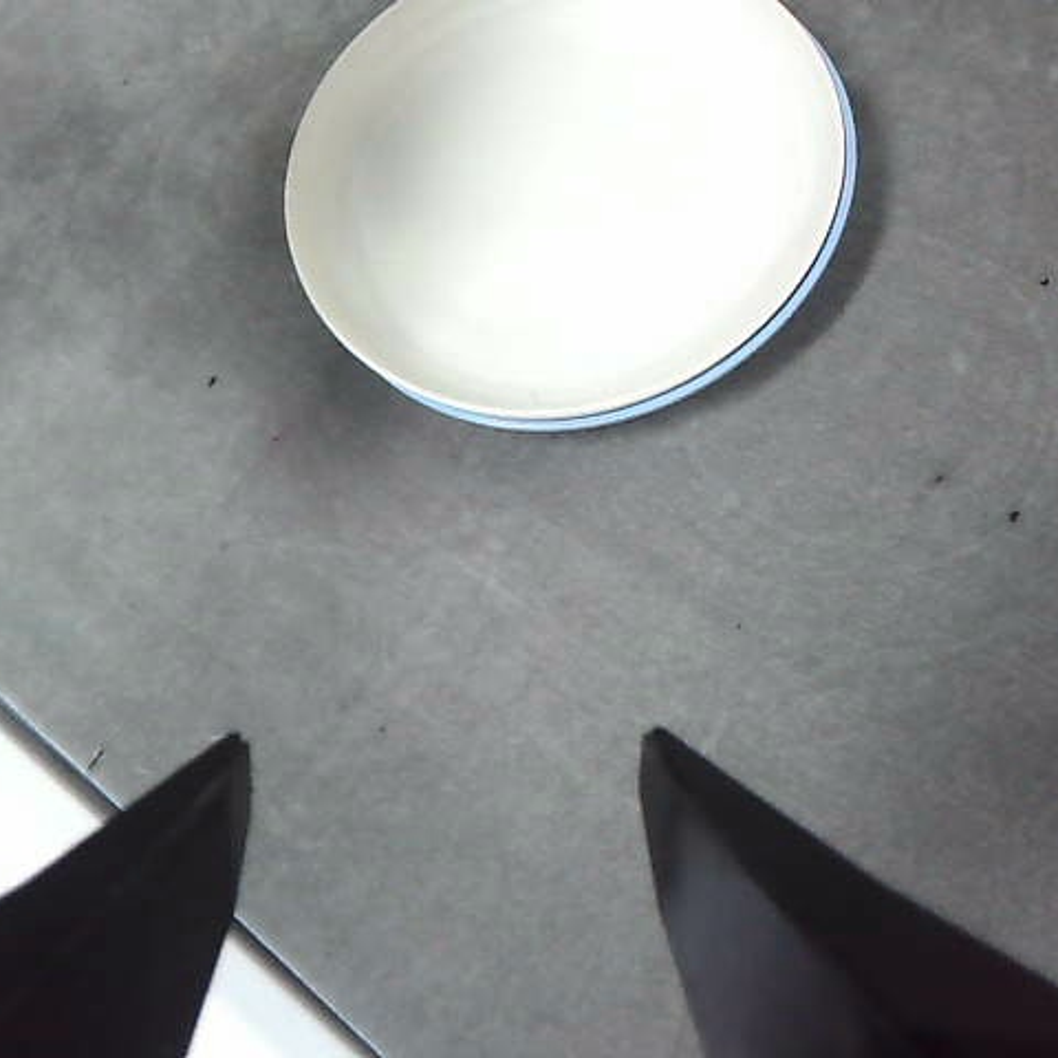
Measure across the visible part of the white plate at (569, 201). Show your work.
Physical span ≈ 20.3 cm
Edges: (285, 216), (847, 216)
Span in the image = 847 - 285 = 562 px
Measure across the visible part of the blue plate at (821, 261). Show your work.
Physical span ≈ 20.3 cm
Edges: (285, 216), (847, 216)
Span in the image = 847 - 285 = 562 px
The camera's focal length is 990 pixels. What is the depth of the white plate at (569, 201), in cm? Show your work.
Distance = focal length * physical span / span in the image = 990 * 20.3 / 562 = 35.8 cm
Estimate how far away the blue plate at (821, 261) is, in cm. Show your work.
Distance = focal length * physical span / span in the image = 990 * 20.3 / 562 = 35.8 cm
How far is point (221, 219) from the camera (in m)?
0.446
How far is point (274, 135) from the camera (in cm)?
45.3
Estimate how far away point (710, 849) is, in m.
0.095
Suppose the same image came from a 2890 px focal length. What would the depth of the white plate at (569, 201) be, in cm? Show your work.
Distance = focal length * physical span / span in the image = 2890 * 20.3 / 562 = 104.4 cm
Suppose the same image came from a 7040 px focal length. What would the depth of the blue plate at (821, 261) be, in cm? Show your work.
Distance = focal length * physical span / span in the image = 7040 * 20.3 / 562 = 254.3 cm
